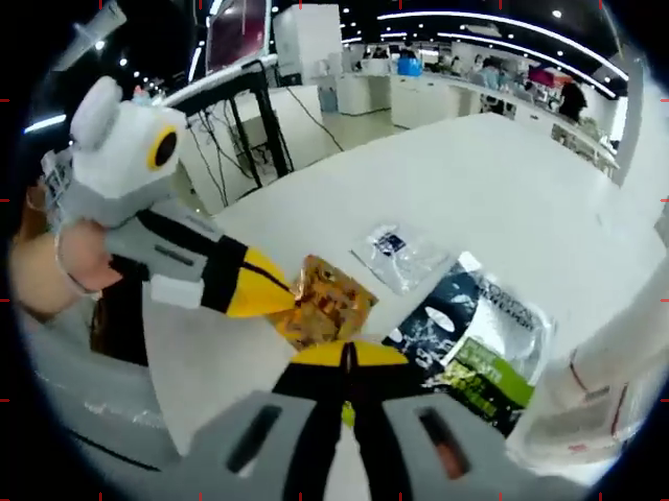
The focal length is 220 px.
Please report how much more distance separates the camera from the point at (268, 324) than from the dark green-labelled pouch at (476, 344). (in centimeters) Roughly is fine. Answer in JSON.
{"answer_cm": 3}
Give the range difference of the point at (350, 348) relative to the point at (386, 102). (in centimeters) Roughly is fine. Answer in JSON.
{"answer_cm": -302}
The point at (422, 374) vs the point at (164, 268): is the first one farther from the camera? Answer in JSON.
{"answer": true}
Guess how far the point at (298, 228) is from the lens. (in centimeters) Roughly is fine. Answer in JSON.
{"answer_cm": 22}
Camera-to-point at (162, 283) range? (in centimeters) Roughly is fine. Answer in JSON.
{"answer_cm": 8}
